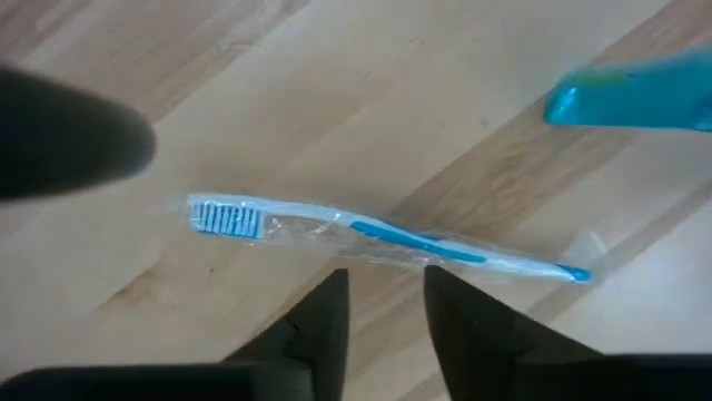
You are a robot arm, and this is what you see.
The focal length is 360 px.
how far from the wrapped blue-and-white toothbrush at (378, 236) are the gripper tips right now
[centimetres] 4.8 cm.
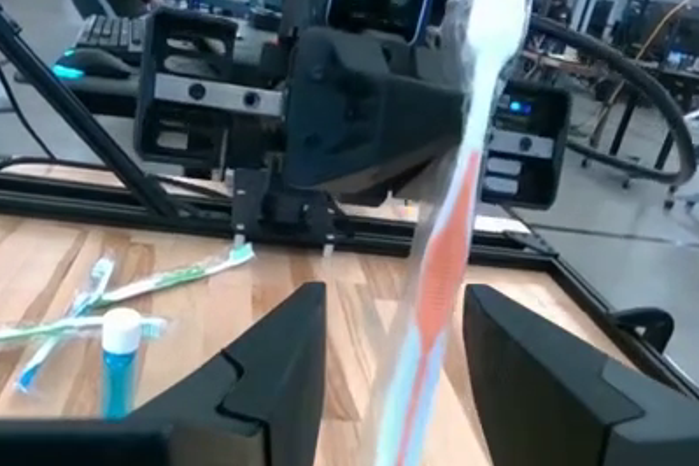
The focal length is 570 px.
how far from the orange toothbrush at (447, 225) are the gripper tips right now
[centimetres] 5.1 cm.
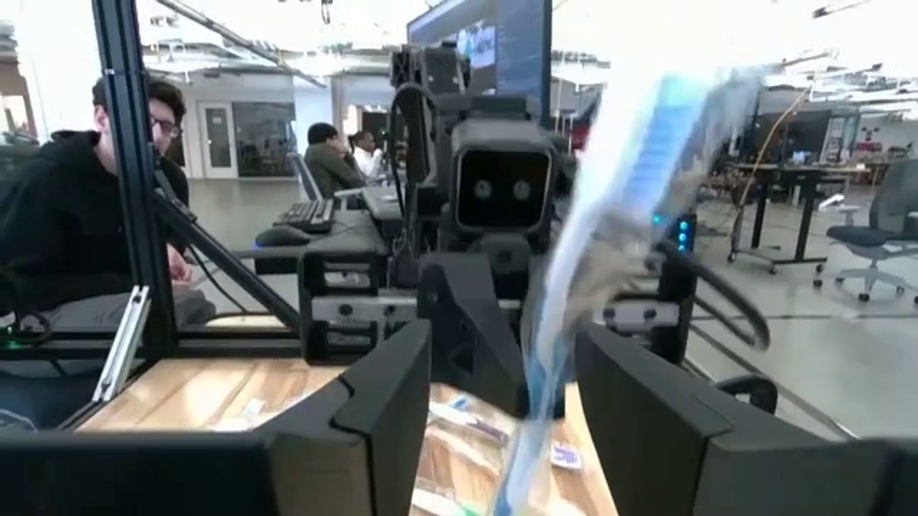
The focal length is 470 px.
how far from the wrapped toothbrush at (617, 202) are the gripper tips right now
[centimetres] 4.0 cm.
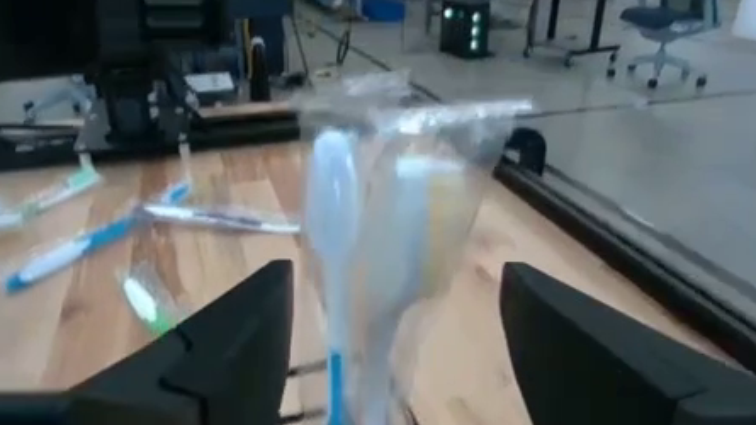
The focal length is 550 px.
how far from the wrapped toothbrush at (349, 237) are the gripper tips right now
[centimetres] 1.6 cm.
